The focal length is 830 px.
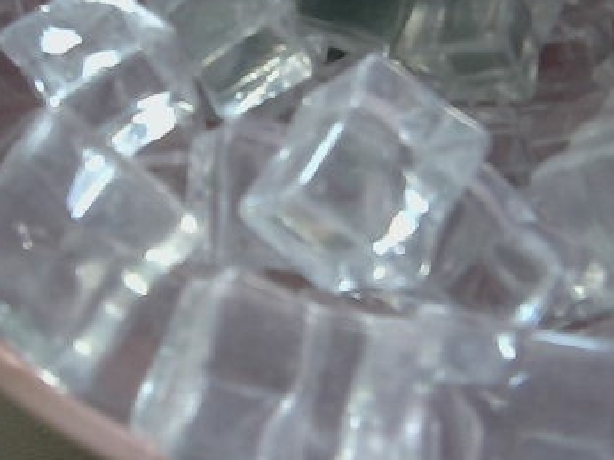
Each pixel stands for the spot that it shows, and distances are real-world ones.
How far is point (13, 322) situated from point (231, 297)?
0.087 feet

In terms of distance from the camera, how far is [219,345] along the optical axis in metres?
0.10

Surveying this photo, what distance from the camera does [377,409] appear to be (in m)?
0.10

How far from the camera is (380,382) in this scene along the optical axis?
0.10 m

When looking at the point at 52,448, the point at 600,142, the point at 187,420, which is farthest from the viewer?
the point at 52,448

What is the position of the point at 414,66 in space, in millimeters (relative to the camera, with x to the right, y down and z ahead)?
(23, -35, 177)

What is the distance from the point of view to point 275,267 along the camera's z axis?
12.0 centimetres

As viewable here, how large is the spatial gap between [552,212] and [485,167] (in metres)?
0.01

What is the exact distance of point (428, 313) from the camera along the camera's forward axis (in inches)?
4.32

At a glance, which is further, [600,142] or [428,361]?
[600,142]

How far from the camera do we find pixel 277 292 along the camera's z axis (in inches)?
4.08

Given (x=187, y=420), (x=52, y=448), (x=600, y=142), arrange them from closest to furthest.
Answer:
(x=187, y=420)
(x=600, y=142)
(x=52, y=448)

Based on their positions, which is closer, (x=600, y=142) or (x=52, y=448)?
(x=600, y=142)

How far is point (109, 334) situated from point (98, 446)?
0.01m

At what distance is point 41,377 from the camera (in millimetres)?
98

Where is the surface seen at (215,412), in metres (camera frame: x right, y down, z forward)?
(-0.011, 0.021, 0.096)

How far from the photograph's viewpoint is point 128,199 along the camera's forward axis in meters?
0.11

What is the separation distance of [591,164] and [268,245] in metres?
0.05

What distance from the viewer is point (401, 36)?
17.8 centimetres

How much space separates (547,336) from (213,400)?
0.04 meters

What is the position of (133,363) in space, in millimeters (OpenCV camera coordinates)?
(-21, 17, 103)

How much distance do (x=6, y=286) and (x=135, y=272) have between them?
0.02m

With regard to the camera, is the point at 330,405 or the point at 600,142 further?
the point at 600,142
